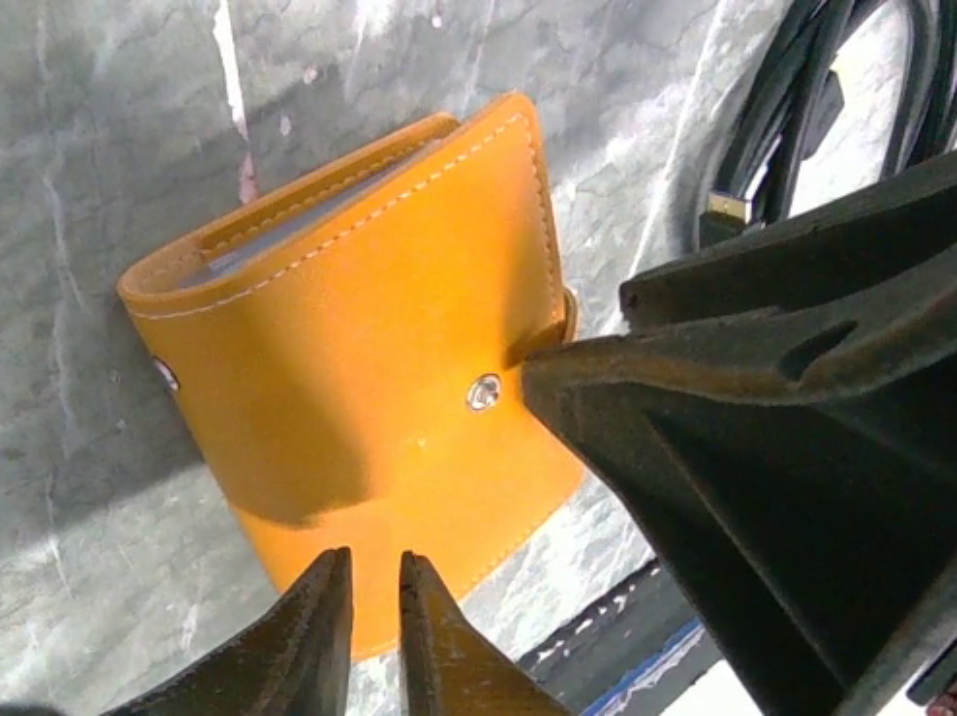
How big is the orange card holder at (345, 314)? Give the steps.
Physical size ≈ 7.9 cm
Edge pixels: (217, 477), (571, 300)
Size in pixels = √((571 − 217)² + (477 − 300)²) = 396 px
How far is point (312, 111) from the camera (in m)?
0.144
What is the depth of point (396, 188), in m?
0.133
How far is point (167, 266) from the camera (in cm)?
13.6
